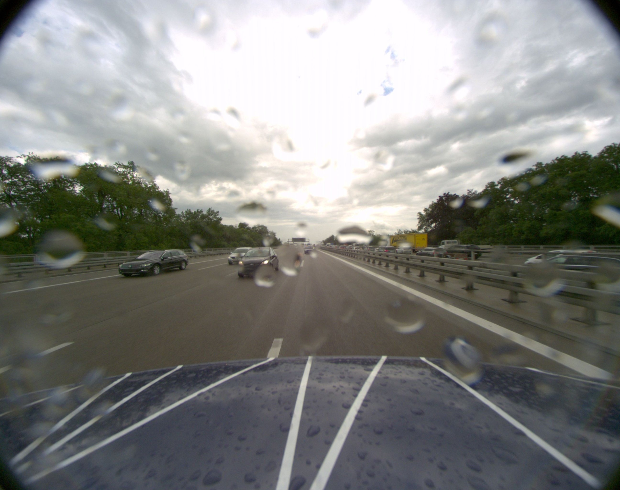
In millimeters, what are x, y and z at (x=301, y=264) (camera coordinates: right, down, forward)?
(-768, 1392, 18070)

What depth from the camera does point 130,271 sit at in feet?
39.6

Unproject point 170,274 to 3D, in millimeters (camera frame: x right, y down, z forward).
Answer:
(-8992, 1717, 13944)

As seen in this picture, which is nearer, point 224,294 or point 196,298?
point 196,298

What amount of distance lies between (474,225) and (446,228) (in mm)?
6438

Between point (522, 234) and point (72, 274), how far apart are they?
62970mm

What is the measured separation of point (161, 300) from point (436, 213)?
71.7 m

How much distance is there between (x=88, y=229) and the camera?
2230 centimetres

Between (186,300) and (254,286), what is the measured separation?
2518mm

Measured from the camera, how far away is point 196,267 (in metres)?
18.5

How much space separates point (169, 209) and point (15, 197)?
18752mm

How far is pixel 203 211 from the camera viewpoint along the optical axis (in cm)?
4893

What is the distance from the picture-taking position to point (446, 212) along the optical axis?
209 feet

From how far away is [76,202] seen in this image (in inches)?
1143

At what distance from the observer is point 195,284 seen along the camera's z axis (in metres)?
9.81

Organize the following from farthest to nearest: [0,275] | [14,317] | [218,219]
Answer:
[218,219]
[0,275]
[14,317]

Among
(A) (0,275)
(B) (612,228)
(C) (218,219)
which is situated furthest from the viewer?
(C) (218,219)

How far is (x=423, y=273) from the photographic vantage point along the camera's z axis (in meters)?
8.15

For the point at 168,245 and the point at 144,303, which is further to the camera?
the point at 168,245

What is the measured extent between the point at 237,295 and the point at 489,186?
199 feet

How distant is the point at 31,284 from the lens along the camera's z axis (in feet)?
37.3

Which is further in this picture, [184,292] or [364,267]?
[364,267]

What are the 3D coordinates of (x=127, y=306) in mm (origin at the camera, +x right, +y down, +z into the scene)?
(-5479, 1745, 6489)
